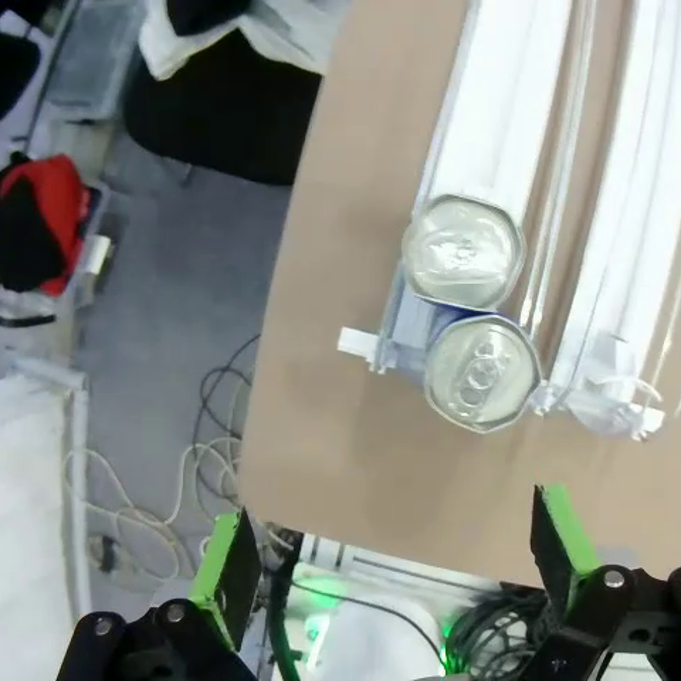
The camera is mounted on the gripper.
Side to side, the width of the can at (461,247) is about 5.1 centimetres.
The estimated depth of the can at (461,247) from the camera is 21.0 centimetres.
